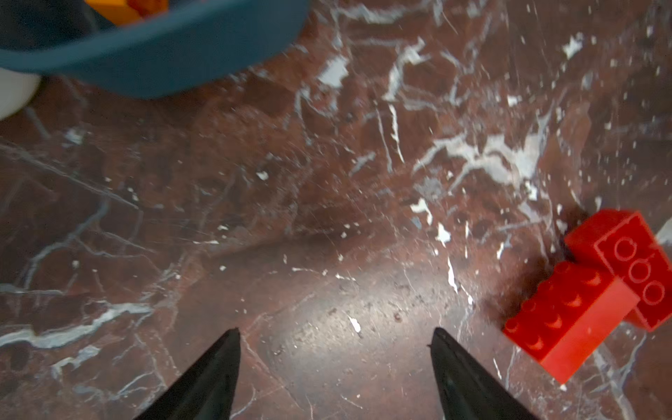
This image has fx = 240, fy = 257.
Measured end to end, the red lego at (565, 320) is approximately 2.5 inches.
The red lego at (565, 320) appears at a camera distance of 5.4 inches.
